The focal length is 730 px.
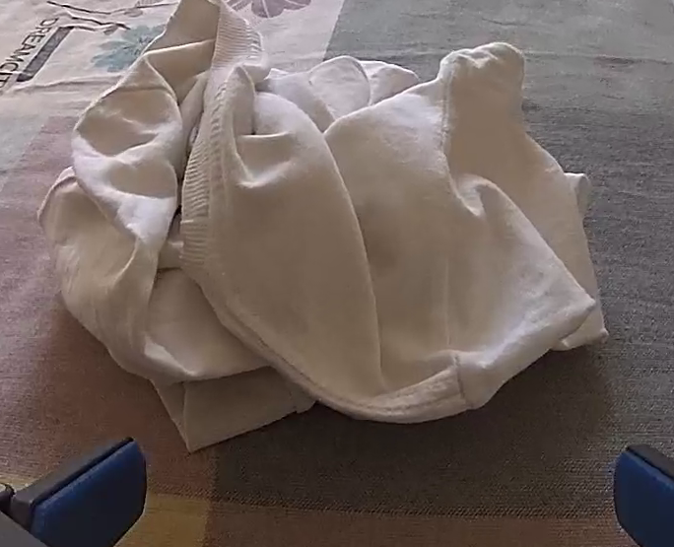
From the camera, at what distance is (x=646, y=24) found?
453mm

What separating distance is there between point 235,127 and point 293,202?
0.037 m

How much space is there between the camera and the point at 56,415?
288 millimetres

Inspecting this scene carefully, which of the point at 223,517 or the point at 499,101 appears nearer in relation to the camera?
the point at 223,517

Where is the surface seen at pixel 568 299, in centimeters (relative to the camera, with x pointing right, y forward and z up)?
(8.0, 24.7, -0.9)

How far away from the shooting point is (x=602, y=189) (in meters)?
0.347

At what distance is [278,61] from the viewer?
448mm

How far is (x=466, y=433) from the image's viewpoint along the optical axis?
0.267 metres

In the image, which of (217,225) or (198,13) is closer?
(217,225)

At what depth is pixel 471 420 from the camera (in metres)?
0.270

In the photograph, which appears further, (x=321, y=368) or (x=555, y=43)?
(x=555, y=43)

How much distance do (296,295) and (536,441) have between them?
10.6 cm

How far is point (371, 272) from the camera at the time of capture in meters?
0.251

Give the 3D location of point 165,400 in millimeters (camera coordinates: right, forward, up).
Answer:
(-68, 283, -50)

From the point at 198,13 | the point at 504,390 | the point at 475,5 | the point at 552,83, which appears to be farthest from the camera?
the point at 475,5

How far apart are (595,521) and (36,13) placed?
21.44 inches

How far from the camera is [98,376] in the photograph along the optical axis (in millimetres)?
299

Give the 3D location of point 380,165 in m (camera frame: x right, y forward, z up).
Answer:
(0.015, 0.261, 0.039)

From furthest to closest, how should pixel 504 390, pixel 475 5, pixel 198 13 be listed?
pixel 475 5
pixel 198 13
pixel 504 390

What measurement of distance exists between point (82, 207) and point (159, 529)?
13.0 cm

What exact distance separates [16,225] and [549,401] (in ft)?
0.928

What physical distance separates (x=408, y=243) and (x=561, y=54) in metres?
0.242

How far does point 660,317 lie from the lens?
292 millimetres
